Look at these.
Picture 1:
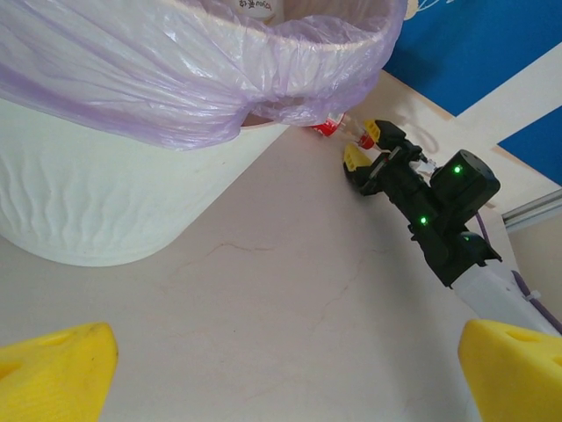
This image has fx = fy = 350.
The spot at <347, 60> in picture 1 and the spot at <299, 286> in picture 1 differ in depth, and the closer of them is the spot at <347, 60> in picture 1.
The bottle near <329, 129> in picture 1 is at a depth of twenty-two inches.
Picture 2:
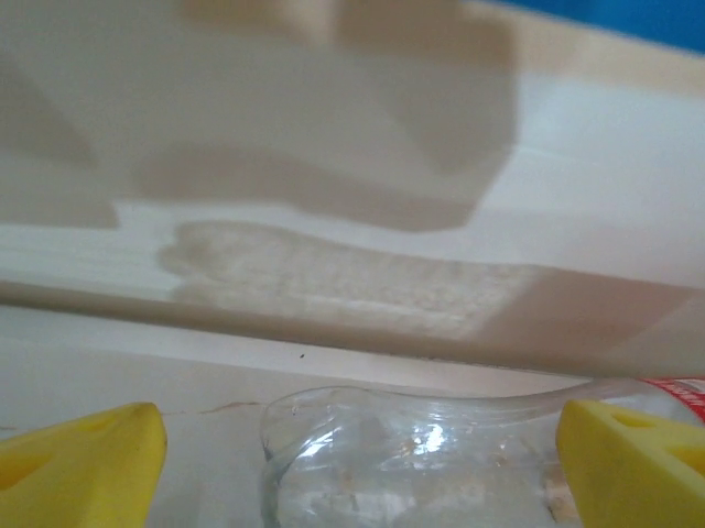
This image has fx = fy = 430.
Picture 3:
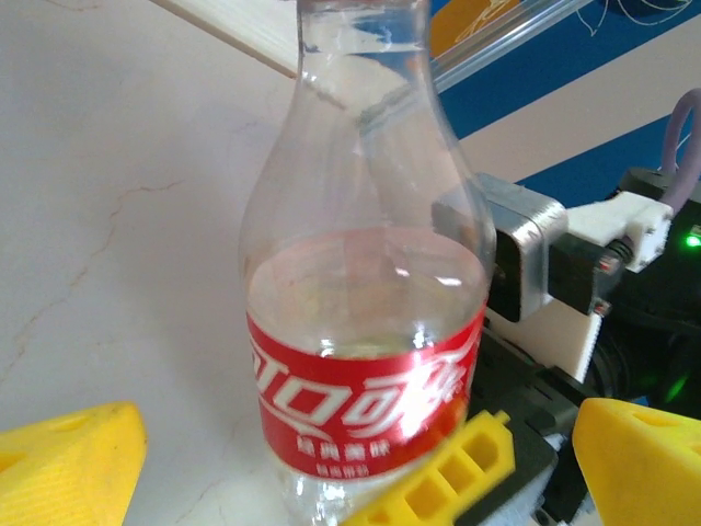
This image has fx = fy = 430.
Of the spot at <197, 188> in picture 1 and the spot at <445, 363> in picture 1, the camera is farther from the spot at <445, 363> in picture 1.
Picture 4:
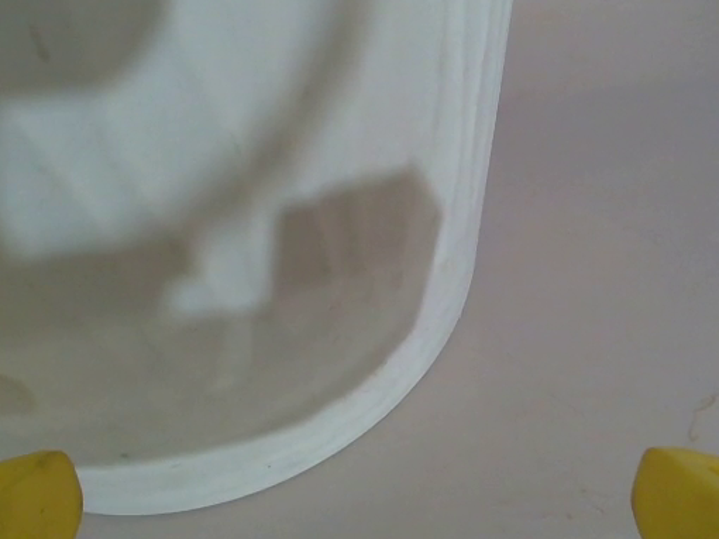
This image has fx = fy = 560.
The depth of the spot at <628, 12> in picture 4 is twelve inches.
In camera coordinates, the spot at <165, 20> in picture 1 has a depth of four inches.
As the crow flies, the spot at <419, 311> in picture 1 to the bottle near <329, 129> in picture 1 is thirteen inches.
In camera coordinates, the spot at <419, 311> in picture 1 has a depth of twenty-one inches.
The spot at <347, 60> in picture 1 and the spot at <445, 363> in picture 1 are twenty-one inches apart.
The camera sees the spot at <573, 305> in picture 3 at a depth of six inches.
